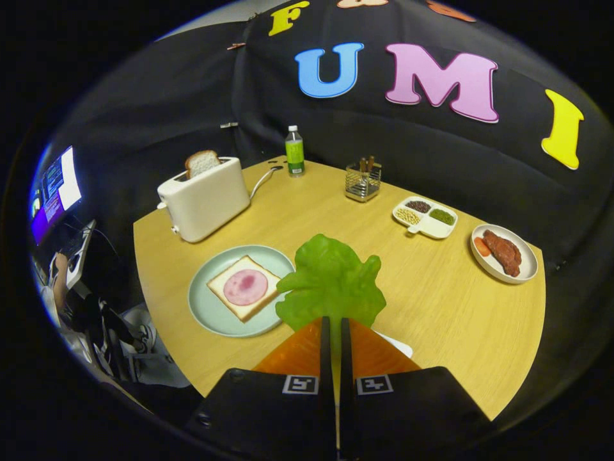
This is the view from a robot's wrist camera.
**Question:** What is the distance between the camera and the wooden table near (455, 314)? (in centimeters)
**Answer:** 25.6cm

**Question:** Need depth of the green-labelled bottle near (294, 151) from the camera. (in centimeters)
**Answer:** 70.4cm

**Question:** How far into the scene is the pale green plate near (204, 307), counting from the camera? (in centimeters)
**Answer:** 31.0cm

**Question:** Now find how far the green-labelled bottle near (294, 151) is from the white toaster near (204, 198). (in centimeters)
**Answer:** 39.3cm

**Question:** Identify whichever of the white toaster near (204, 198) and the surface at (250, 218) lies farther from the camera.
**Answer:** the surface at (250, 218)

**Question:** So how far away from us is the surface at (366, 84) in this picture? (in centimeters)
**Answer:** 53.1cm

**Question:** Measure how much further back the surface at (219, 138) is relative to the surface at (275, 327). (in centimeters)
**Answer:** 77.0cm

